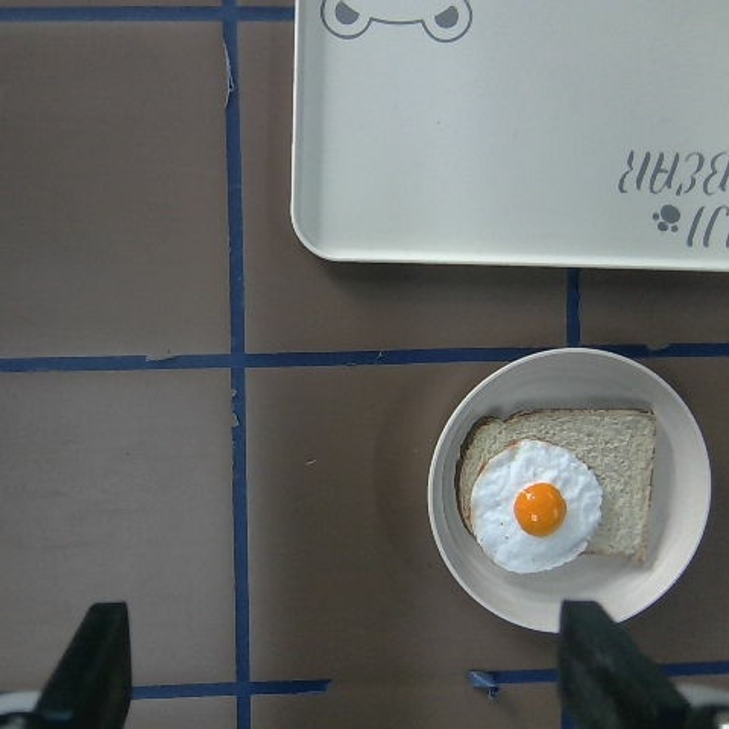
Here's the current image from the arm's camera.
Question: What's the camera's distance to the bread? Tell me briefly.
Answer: 49.4 centimeters from the camera.

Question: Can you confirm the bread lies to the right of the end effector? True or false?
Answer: True.

